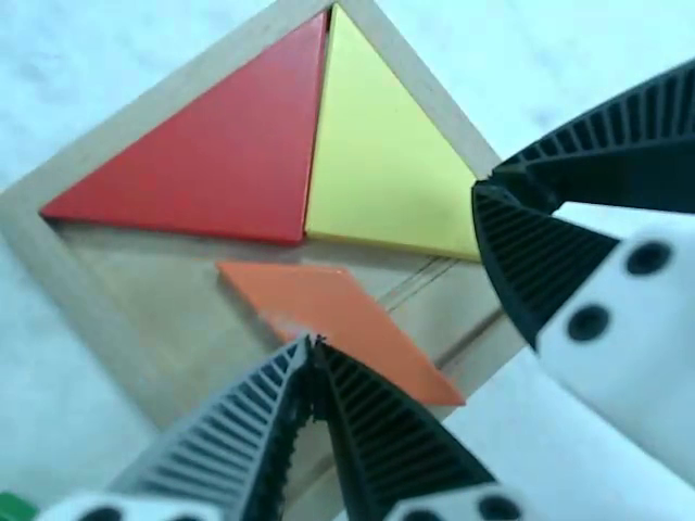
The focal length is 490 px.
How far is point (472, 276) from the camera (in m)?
0.146
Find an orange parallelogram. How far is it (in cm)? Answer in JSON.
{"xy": [336, 319], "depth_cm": 13.8}
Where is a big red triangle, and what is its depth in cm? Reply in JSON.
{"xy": [205, 162], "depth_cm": 13.9}
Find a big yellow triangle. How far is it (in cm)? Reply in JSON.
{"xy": [381, 162], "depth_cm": 14.4}
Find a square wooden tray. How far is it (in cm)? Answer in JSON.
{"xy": [163, 103], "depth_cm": 13.8}
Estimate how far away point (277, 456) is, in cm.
9.3
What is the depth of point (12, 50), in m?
0.142
